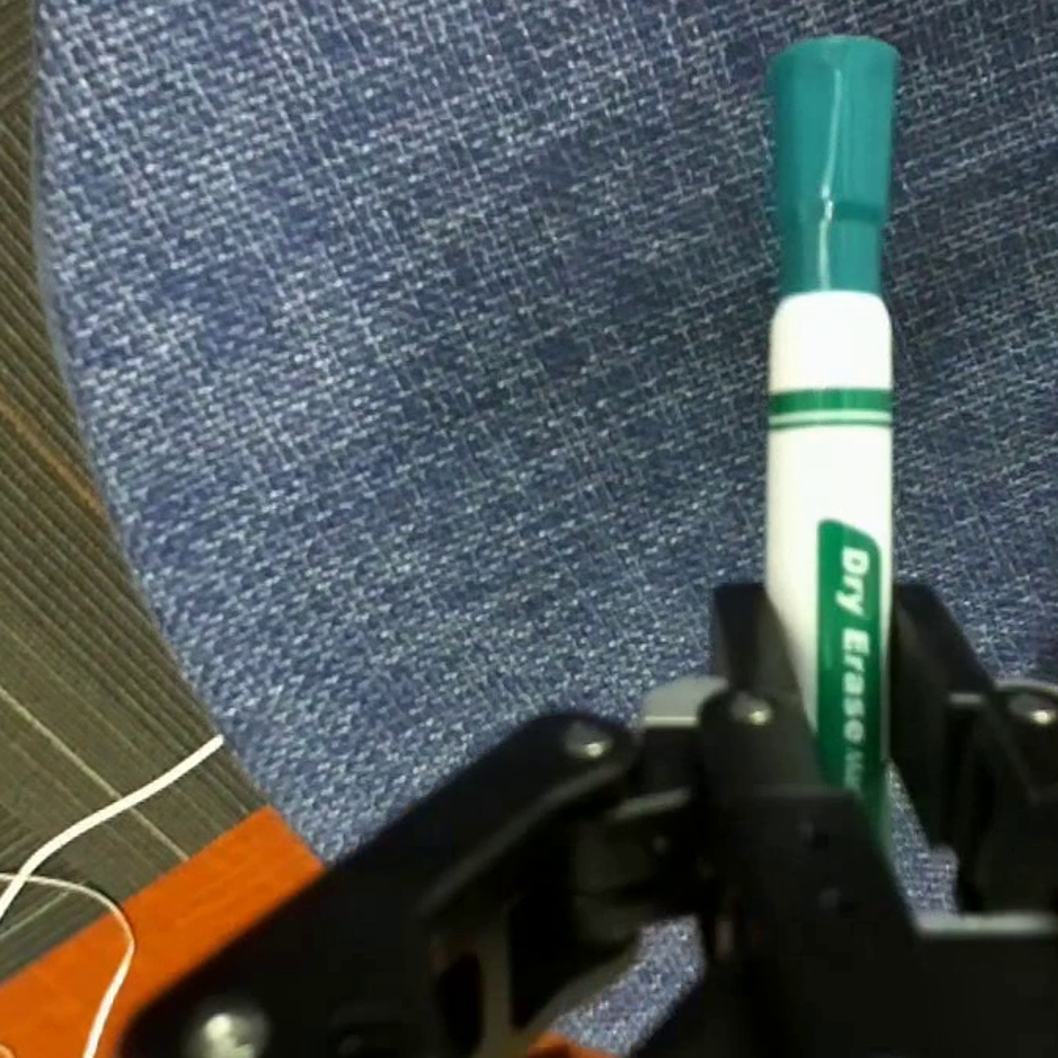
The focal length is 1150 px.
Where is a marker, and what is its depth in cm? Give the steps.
Location: (829, 514)
Edge pixels: (769, 433), (890, 435)
Size in pixels = √((890 - 769)² + (435 - 433)²) = 121 px
Actual size ≈ 1.7 cm
Depth = focal length · actual size / size in pixels = 1150 · 1.7 / 121 = 16.2 cm
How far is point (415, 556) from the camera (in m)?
0.28
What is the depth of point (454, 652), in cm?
29.7
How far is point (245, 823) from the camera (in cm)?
120.5
